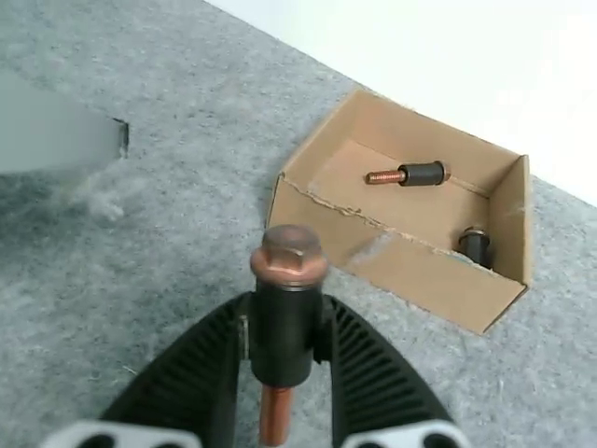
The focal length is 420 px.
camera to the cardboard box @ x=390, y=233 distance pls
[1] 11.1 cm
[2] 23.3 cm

[2] 23.3 cm

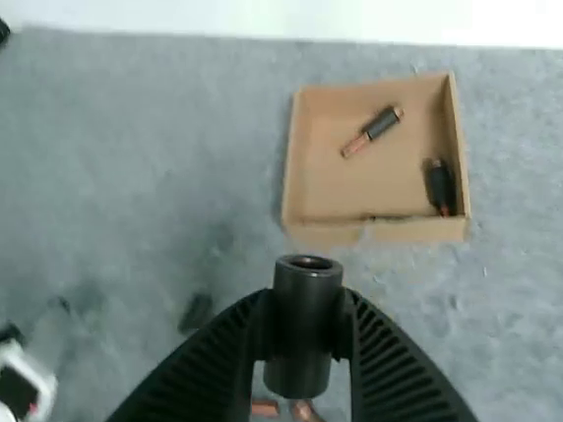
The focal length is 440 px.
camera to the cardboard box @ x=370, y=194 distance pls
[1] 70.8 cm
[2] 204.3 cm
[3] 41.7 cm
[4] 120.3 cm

[3] 41.7 cm

